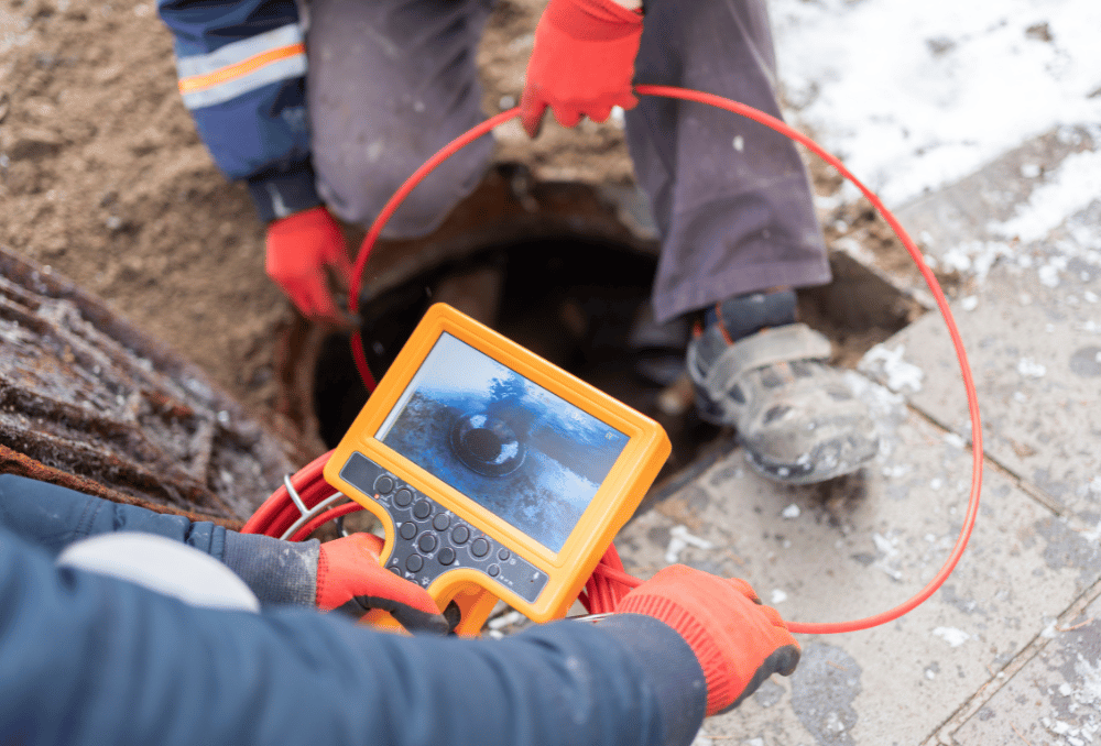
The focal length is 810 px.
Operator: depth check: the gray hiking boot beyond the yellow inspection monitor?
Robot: Yep.
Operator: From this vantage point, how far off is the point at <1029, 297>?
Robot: About 972 mm.
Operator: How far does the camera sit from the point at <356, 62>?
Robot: About 993 mm.
